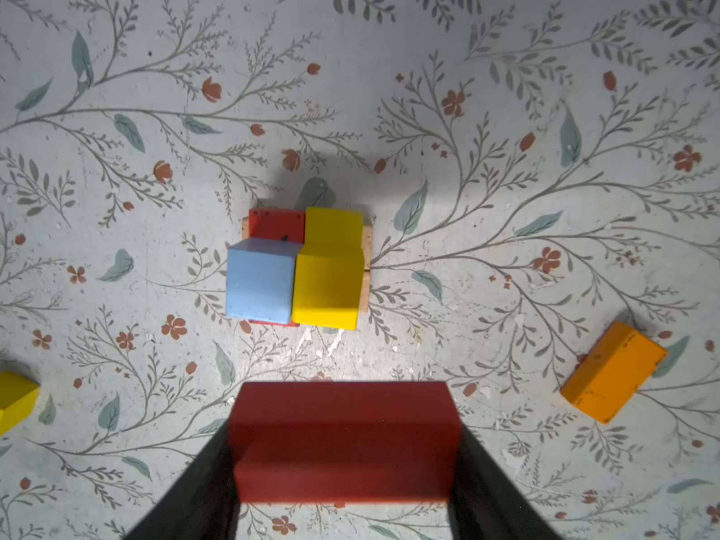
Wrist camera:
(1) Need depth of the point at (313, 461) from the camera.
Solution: Estimated at 8.1 centimeters.
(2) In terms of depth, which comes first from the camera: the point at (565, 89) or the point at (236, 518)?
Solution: The point at (236, 518) is the nearer one.
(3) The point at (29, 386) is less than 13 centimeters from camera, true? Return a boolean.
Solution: False
